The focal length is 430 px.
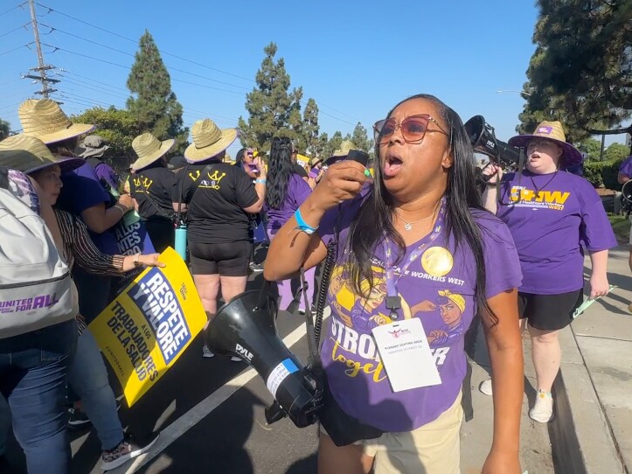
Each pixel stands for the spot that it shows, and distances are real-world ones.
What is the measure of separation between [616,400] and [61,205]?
3.84 m

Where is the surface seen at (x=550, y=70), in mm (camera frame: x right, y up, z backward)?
(7673, 5451, -13842)

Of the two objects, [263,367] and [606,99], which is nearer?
[263,367]

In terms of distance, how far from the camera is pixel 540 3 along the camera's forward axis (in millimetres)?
15598

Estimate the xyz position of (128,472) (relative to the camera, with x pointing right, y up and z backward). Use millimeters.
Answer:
(-1131, -1427, -2637)

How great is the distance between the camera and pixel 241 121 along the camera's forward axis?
4103 centimetres

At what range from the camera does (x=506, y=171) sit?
3.09m

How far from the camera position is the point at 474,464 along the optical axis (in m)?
2.60

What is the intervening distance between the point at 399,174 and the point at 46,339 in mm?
1547

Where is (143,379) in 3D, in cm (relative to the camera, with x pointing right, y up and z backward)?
(-112, -93, -283)

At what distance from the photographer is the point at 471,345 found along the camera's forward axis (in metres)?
2.08

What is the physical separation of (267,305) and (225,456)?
1.63 metres

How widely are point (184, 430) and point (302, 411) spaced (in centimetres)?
197

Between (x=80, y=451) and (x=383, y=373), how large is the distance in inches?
97.1

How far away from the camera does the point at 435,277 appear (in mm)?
1359

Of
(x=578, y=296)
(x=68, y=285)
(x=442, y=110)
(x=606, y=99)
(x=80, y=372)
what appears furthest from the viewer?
(x=606, y=99)

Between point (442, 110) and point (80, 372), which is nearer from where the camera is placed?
point (442, 110)

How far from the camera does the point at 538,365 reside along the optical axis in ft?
9.75

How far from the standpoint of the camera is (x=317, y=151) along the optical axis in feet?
136

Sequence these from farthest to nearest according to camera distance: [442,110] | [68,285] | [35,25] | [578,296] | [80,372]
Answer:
[35,25] > [578,296] > [80,372] > [68,285] > [442,110]

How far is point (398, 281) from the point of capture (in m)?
1.39

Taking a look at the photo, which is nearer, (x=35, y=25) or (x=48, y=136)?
(x=48, y=136)

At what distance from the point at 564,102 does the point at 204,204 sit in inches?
593
